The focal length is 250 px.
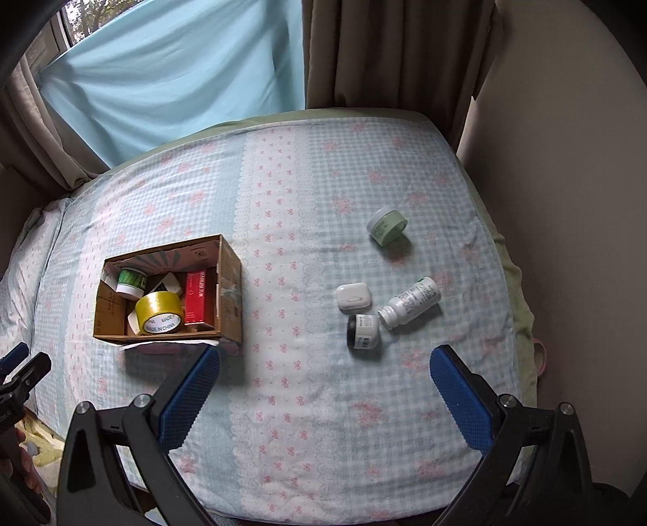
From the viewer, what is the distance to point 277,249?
1.553 ft

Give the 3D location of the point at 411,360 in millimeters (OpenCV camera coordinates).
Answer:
(145, 139, 381)

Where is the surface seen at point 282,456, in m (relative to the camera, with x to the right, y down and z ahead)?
(-0.068, 0.293, 0.325)

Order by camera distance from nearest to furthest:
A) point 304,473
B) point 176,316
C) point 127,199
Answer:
point 304,473 < point 176,316 < point 127,199

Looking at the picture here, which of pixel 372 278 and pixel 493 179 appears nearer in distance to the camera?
pixel 372 278

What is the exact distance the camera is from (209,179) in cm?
56.2

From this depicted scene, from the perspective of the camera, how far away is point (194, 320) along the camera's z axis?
38.1cm

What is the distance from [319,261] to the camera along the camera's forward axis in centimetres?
46.1

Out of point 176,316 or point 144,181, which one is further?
point 144,181

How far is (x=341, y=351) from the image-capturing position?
0.395 meters

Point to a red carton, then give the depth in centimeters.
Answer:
(196, 297), 39.6 centimeters

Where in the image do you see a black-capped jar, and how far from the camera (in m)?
(363,332), 0.364 m

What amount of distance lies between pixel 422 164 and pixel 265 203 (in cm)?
40.0

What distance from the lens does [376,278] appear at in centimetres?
44.2

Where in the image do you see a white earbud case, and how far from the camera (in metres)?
(354,296), 0.421 metres

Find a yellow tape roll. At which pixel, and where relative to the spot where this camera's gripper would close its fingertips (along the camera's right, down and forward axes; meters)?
(159,312), offset (-0.279, 0.025, 0.222)

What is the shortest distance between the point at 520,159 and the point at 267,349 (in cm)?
78.5

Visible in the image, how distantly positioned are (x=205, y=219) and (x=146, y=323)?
0.881 ft

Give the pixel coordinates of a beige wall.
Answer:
(566, 202)

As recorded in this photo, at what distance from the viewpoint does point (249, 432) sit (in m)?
0.341

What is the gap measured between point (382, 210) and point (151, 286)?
50.0cm

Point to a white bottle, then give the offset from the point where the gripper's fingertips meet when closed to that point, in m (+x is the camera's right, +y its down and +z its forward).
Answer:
[411, 302], offset (0.139, 0.006, 0.254)

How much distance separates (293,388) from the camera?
0.373 metres
